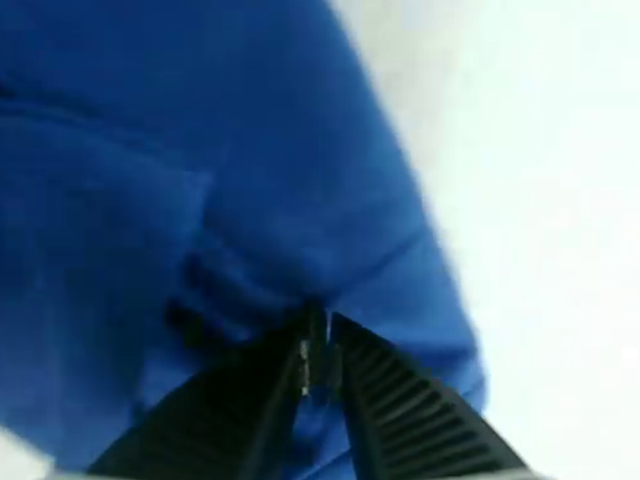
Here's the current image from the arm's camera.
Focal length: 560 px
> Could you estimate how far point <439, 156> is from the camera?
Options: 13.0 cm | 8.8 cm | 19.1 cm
13.0 cm
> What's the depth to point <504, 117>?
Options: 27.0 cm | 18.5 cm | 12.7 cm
12.7 cm
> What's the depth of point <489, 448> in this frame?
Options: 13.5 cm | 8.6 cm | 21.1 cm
8.6 cm
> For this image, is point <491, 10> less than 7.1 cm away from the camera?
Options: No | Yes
No
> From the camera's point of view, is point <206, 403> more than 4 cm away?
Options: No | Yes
Yes
